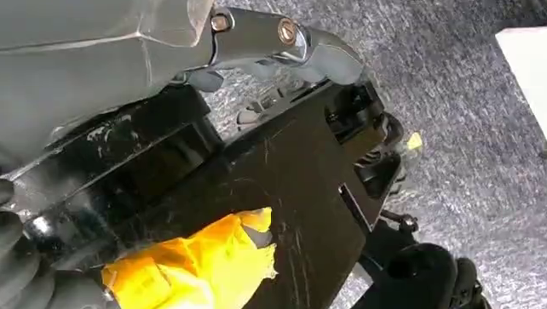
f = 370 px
closer to camera (point column 146, row 111 vs point column 546, row 128): point column 146, row 111
line length point column 86, row 138 to point column 546, row 128 (m): 0.468
distance point column 233, row 149 to point column 324, row 158 (m): 0.051
foreground pick, point column 86, row 138 vs point column 325, row 286: point column 86, row 138
point column 324, row 158 camera depth (m): 0.182
